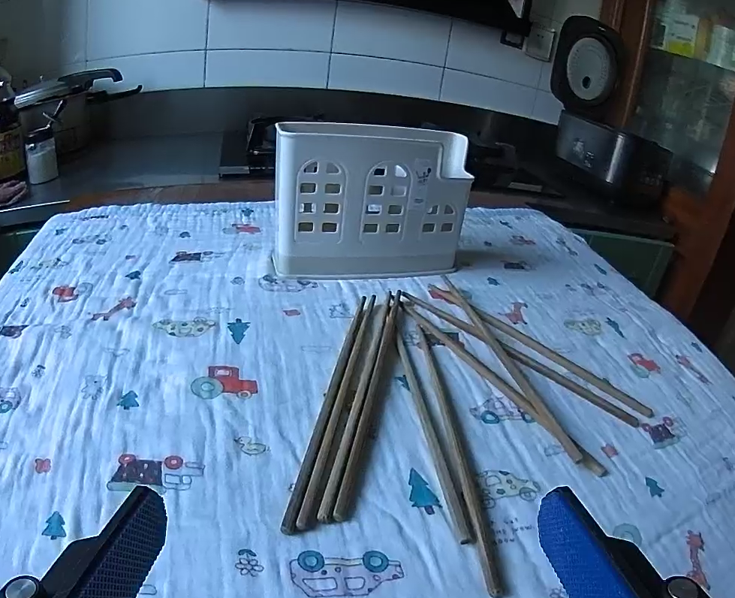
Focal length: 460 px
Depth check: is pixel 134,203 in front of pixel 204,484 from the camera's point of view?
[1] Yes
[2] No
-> 2
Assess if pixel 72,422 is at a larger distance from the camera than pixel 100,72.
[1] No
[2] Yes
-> 1
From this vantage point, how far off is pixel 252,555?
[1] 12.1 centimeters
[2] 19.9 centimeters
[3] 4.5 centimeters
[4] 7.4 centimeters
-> 2
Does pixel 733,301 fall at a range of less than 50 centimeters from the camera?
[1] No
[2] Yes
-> 1
